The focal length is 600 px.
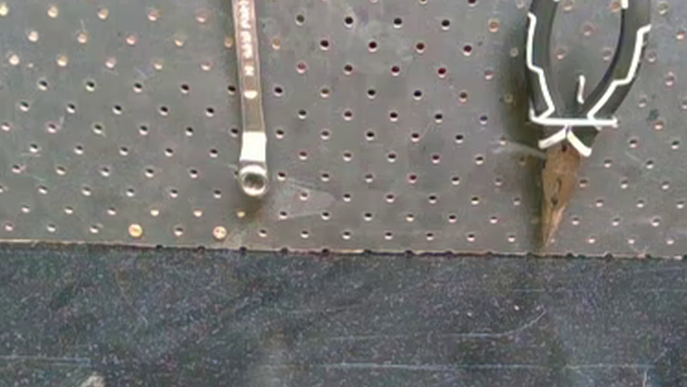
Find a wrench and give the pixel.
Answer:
[242, 30]

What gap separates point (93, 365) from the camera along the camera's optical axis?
11.93 inches

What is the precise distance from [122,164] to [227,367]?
13.9 cm

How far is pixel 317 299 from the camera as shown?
0.343m

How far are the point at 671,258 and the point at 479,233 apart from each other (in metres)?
0.128

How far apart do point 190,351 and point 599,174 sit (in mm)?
252

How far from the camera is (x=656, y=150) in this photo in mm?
340

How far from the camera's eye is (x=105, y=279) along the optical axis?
1.176ft

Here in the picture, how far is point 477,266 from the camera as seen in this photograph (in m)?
0.366

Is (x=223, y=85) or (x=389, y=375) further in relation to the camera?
(x=223, y=85)

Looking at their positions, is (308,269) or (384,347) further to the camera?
(308,269)

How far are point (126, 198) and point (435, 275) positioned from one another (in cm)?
19.3

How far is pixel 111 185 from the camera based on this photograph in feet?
1.201

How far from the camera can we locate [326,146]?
34.9 cm

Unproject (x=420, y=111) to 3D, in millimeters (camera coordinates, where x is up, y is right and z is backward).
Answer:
(47, 45, -337)

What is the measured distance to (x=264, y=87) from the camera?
0.337 meters

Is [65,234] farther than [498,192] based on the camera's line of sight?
Yes

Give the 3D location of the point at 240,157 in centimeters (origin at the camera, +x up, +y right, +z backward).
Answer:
(2.0, -5.7, -33.8)
